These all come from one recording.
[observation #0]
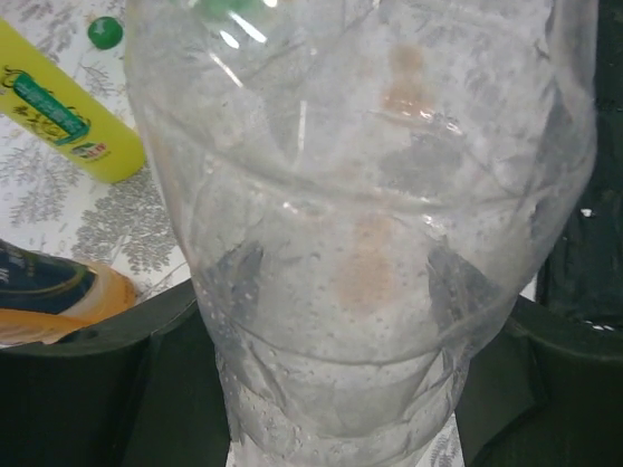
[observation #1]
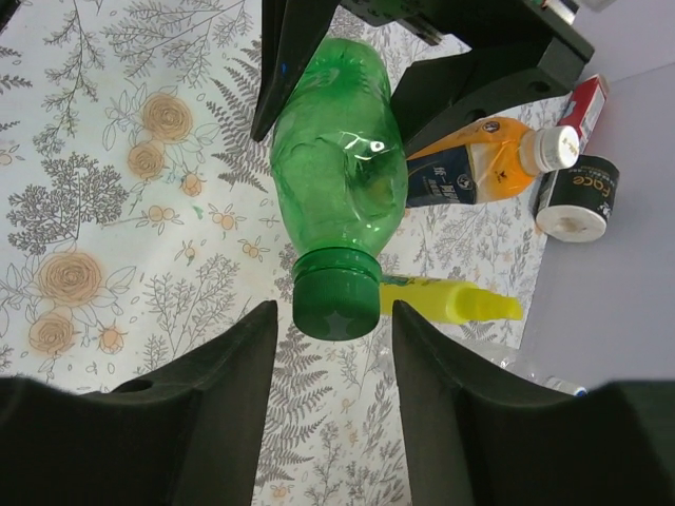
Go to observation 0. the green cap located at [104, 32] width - 2.9 cm
